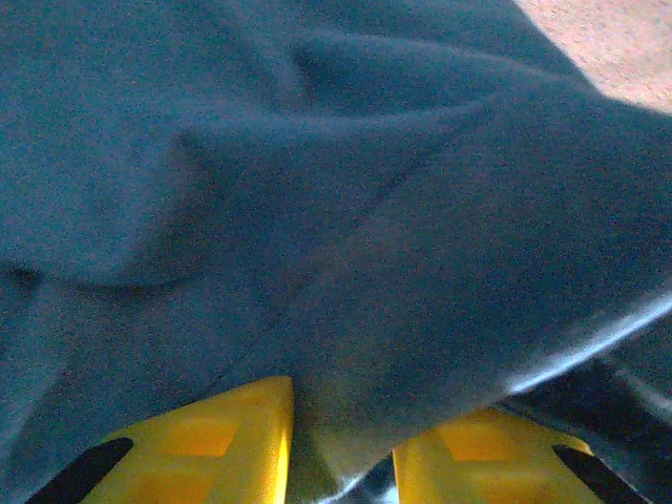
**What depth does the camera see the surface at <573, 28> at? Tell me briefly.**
Around 26.3cm.

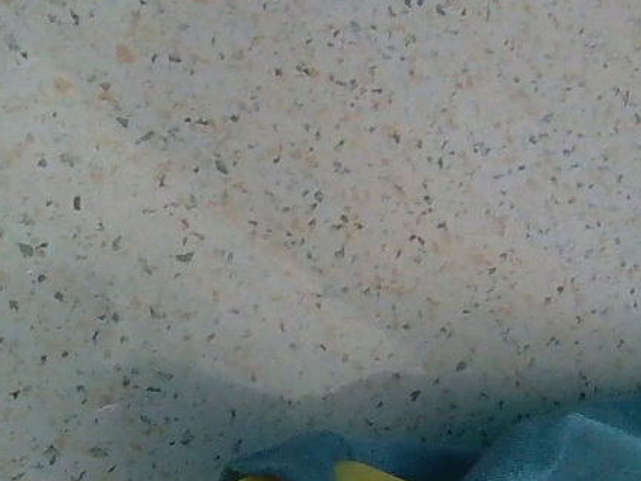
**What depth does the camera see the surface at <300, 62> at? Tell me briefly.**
Around 16.9cm.

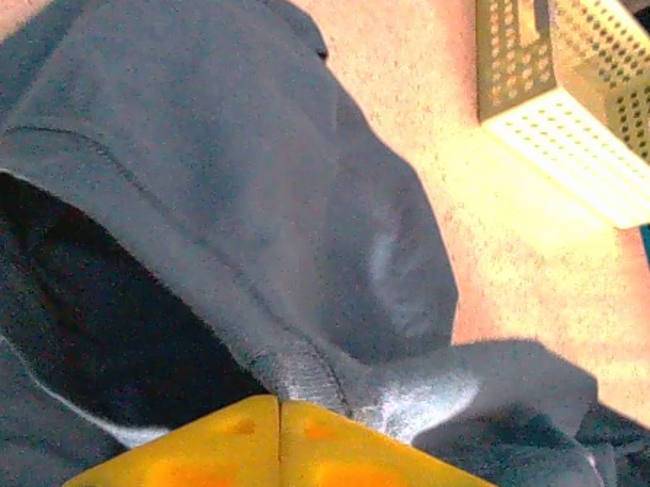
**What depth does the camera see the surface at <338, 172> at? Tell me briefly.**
Around 34.5cm.

